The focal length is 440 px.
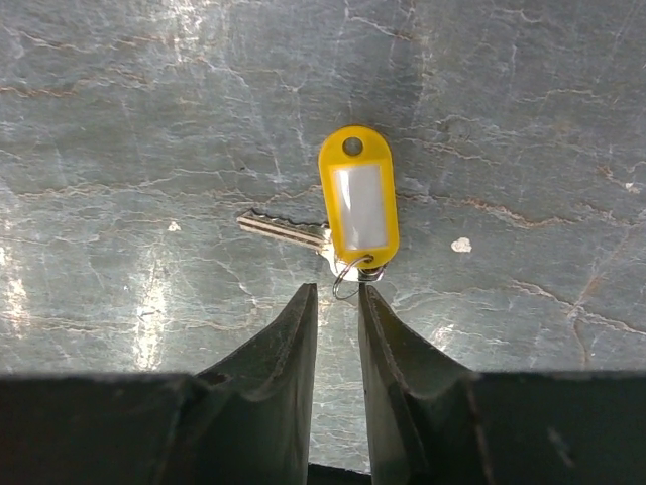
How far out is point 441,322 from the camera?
0.552ft

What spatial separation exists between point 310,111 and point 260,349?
0.225ft

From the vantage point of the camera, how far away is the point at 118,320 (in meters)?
0.176

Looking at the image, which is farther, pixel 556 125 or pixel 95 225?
pixel 95 225

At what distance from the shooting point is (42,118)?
131 mm

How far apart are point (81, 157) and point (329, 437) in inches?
6.48

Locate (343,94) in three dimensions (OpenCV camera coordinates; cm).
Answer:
(0.6, -4.1, 12.2)

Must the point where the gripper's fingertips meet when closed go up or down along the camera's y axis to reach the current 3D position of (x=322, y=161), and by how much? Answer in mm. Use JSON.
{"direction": "up", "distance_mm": 42}

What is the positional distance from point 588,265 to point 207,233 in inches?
5.29

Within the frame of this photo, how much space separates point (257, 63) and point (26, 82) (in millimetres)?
66

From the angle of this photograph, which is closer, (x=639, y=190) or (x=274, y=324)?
(x=274, y=324)

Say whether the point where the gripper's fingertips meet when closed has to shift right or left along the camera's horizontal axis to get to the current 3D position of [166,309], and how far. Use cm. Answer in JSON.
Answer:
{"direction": "left", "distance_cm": 6.6}

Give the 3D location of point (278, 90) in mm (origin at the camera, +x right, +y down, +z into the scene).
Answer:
(-12, -42, 122)

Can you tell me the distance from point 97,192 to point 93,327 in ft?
0.212

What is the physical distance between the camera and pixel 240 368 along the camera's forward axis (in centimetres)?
8.2

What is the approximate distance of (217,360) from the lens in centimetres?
18.6

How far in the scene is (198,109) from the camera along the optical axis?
12.7 cm

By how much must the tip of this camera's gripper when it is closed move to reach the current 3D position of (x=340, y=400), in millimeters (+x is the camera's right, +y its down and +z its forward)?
(3, 54, 48)

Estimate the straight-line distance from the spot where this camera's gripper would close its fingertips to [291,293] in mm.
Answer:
22

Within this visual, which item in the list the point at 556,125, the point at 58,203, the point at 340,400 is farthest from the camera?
the point at 340,400

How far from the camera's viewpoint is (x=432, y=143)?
0.128 m

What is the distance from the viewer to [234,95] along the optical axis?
0.124m

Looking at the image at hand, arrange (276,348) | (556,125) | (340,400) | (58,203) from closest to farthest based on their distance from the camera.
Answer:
(276,348)
(556,125)
(58,203)
(340,400)

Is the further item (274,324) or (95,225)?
(95,225)

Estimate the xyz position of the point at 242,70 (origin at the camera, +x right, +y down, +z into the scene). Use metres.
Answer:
(-0.022, -0.047, 0.120)

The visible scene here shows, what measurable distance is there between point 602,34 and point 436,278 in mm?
88

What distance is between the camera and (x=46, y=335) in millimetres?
183
